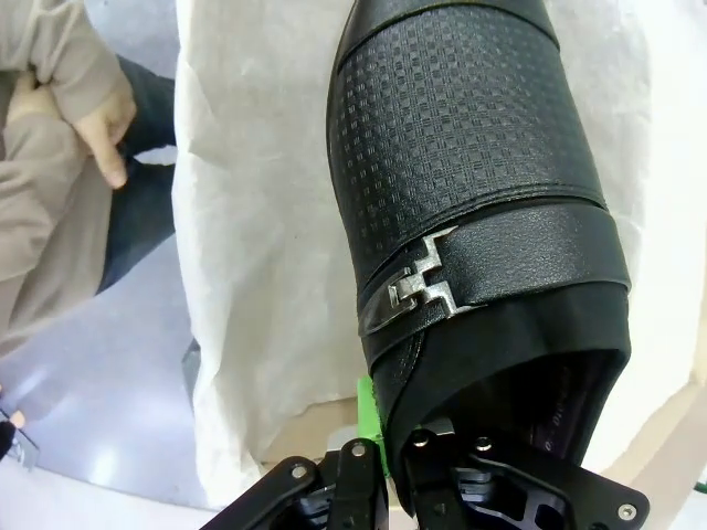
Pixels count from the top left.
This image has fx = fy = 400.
[INFO] point column 646, row 136 z-depth: 145 mm
[INFO] measured depth of point column 156, row 417: 1417 mm
[INFO] Euclidean distance point column 644, row 191 to point column 191, row 214: 209 mm
[INFO] point column 191, row 214 vs point column 301, row 420 closest: point column 191, row 214
[INFO] distance camera to point column 644, row 191: 152 mm
